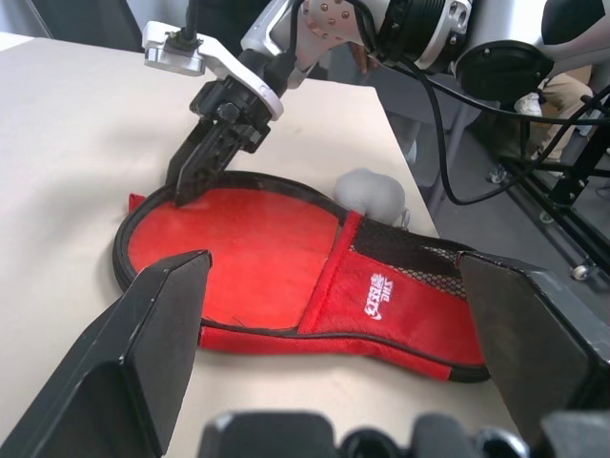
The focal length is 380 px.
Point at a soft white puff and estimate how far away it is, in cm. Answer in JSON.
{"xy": [367, 193], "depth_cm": 35.5}
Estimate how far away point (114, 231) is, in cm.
30.3
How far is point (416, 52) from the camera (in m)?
0.28
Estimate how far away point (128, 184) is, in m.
0.36
